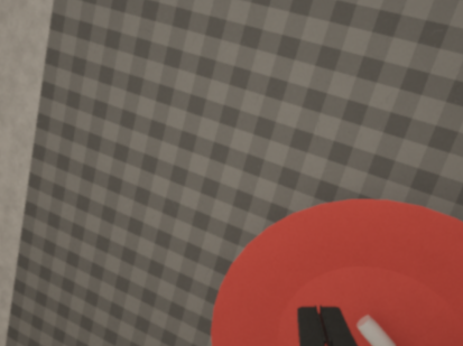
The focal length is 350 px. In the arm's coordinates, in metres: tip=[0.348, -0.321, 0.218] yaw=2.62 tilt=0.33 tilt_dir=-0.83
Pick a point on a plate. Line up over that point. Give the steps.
Plate: pixel (407, 288)
Where the gripper would land: (348, 220)
Gap right in the image ≈ 0.043 m
Gap up in the image ≈ -0.051 m
Image right, in the arm's axes = (cos(yaw), sin(yaw)) = (cos(2.62), sin(2.62)) = (-0.867, 0.498)
Image up, in the arm's axes = (-sin(yaw), cos(yaw)) = (-0.498, -0.867)
Move = gap right × image right + gap up × image up = 0.043 × (-0.867, 0.498) + (-0.051) × (-0.498, -0.867) = (-0.012, 0.066) m
Goal = tip + move = (0.348, -0.321) + (-0.012, 0.066) = (0.336, -0.255) m
Length of the move = √((-0.012)² + 0.066²) = 0.067 m
Lined up before the move (within 0.02 m)? 0.067 ≥ 0.02, so no
